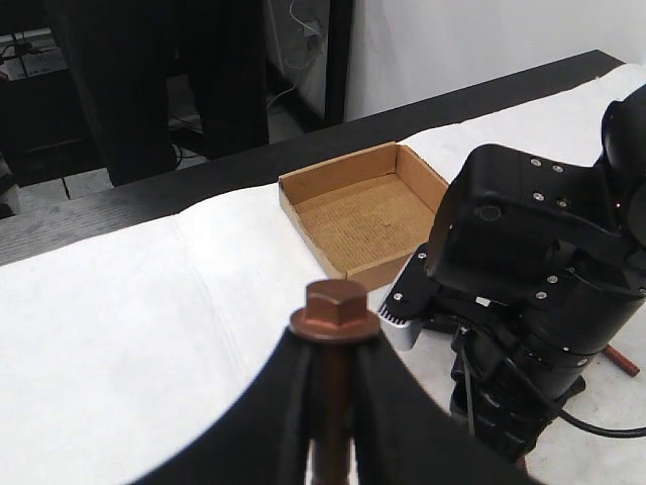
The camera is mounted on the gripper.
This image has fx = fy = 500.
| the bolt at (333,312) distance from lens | 105 millimetres |
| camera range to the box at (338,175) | 567 millimetres |
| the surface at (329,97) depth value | 1749 millimetres |
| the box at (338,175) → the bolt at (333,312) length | 467 millimetres |
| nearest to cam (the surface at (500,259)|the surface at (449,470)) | the surface at (449,470) |
